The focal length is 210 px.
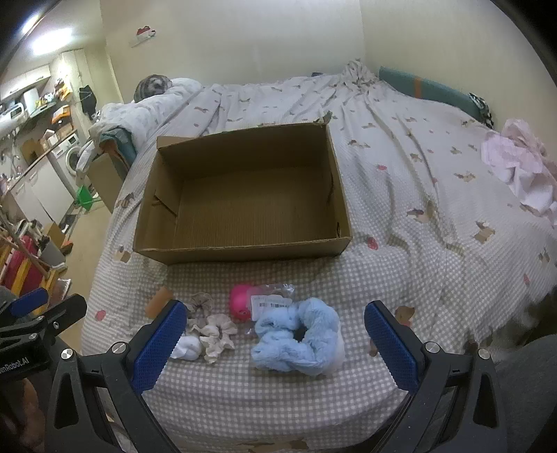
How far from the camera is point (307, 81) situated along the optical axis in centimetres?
119.4

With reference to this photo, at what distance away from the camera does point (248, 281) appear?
11.18 inches

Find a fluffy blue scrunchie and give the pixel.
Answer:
(299, 336)

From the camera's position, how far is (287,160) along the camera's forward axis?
1.194ft

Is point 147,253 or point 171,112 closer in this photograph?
point 147,253

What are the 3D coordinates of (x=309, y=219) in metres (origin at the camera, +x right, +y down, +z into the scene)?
(0.053, -0.036, 0.343)

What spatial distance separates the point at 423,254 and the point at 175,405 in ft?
1.250

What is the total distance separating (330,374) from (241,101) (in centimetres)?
117.5

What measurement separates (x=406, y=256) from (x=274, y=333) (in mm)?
208

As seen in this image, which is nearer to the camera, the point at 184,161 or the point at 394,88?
the point at 184,161

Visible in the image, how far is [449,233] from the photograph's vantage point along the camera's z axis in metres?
0.270

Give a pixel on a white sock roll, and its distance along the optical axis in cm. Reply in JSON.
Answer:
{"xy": [188, 347], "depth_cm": 21.2}

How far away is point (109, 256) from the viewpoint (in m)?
0.360

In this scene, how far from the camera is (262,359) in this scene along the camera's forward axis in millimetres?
187

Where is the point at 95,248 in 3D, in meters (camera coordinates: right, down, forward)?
(-1.333, 0.055, 1.159)

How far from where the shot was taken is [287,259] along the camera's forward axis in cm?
29.3

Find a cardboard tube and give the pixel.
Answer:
(160, 301)

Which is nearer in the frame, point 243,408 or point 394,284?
point 243,408

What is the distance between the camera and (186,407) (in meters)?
0.175

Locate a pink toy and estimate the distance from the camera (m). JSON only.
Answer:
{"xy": [240, 301], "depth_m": 0.238}

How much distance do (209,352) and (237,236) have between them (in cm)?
18.9
